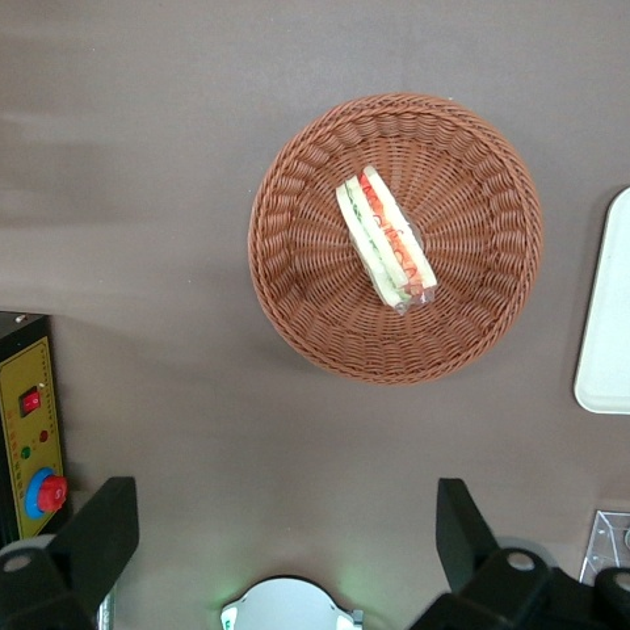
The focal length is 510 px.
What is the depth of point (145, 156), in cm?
54.4
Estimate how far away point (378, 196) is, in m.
0.487
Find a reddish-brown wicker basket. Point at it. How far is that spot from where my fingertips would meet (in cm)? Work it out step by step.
Where the fingertips would meet: at (291, 485), depth ≈ 16.3 cm
Reddish-brown wicker basket: at (461, 183), depth ≈ 52.6 cm
Ahead = object depth − fingertip depth = 52.6 − 16.3 = 36.3 cm
Right of the fingertips ≈ 14.9 cm
Down from the fingertips ≈ -19.6 cm
Total distance = √(ahead² + right² + down²) = √(36.3² + 14.9² + (-19.6)²) = 43.9 cm
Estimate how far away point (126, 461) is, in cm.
66.3
